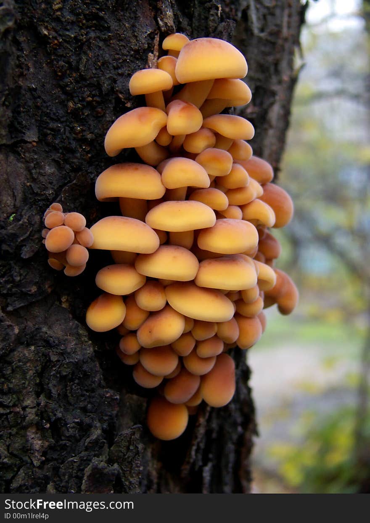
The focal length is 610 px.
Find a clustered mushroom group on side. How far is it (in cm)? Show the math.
Pixel: (185, 232)
Edges: (176, 436), (191, 40)
Size in pixels = sqrt((191 - 176)**2 + (436 - 40)**2) = 396 px
Real size ~ 19.3 cm
Distance = focal length * real size / size in pixels = 610 * 19.3 / 396 = 29.7 cm
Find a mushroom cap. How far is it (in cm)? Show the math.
Pixel: (210, 60)
Edges: (177, 62), (245, 59)
Size in pixels = sqrt((245 - 177)**2 + (62 - 59)**2) = 68 px
Real size ~ 3.1 cm
Distance = focal length * real size / size in pixels = 610 * 3.1 / 68 = 27.8 cm
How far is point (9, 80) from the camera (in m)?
0.28
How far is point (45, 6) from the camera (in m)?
0.29
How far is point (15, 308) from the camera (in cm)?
28.7
